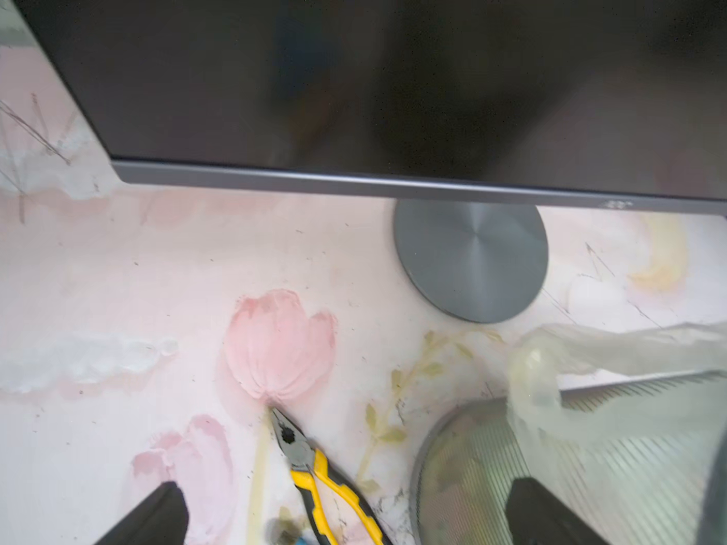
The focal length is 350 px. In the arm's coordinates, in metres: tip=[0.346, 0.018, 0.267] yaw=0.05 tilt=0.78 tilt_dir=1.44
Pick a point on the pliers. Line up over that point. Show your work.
Pliers: at (308, 460)
Spot straight below the gripper: (303, 442)
Gap right in the picture ≈ 0.005 m
Gap up in the picture ≈ -0.014 m
Picture right, in the arm's axes = (cos(yaw), sin(yaw)) = (cos(0.05), sin(0.05)) = (0.999, 0.050)
Picture up, in the arm's axes = (-sin(yaw), cos(yaw)) = (-0.050, 0.999)
Move = gap right * picture right + gap up * picture up = 0.005 * (0.999, 0.050) + (-0.014) * (-0.050, 0.999) = (0.006, -0.014) m
New position = tip + move = (0.346, 0.018) + (0.006, -0.014) = (0.352, 0.004) m
Distance to move = sqrt(0.006^2 + (-0.014)^2) = 0.015 m
Lined up already (within 0.02 m)? 0.015 < 0.02, so yes
